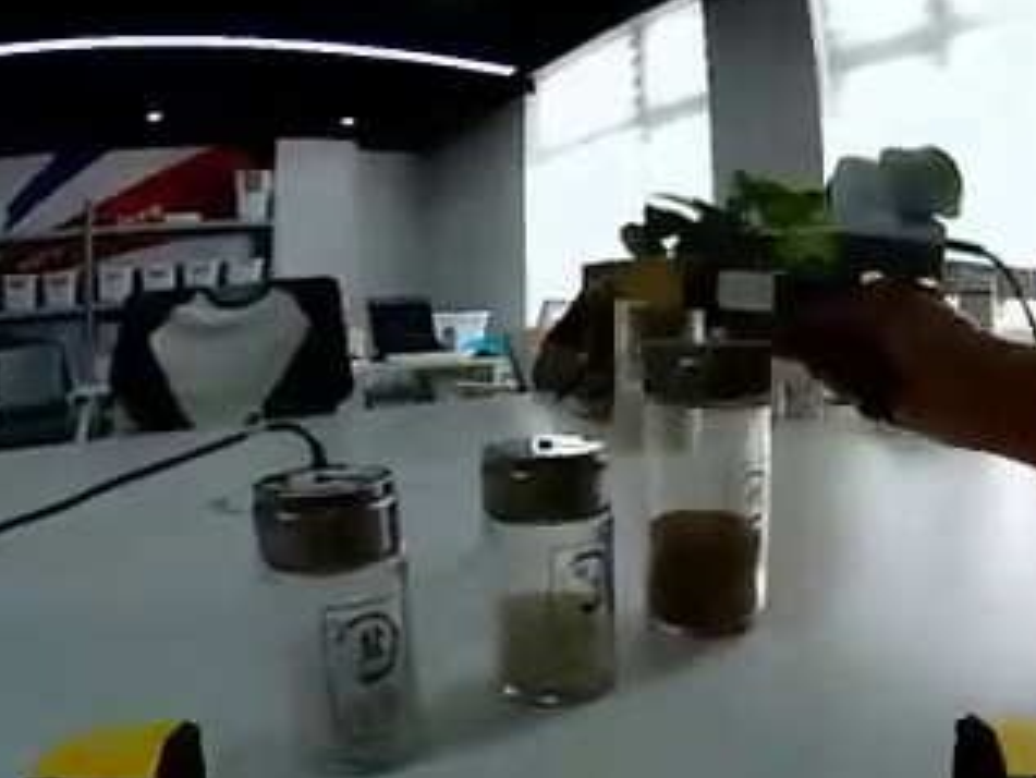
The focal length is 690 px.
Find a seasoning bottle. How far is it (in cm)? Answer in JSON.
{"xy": [544, 482], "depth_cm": 21.7}
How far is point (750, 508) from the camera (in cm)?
27.0
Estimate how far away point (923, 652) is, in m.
0.243
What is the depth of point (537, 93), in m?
4.156
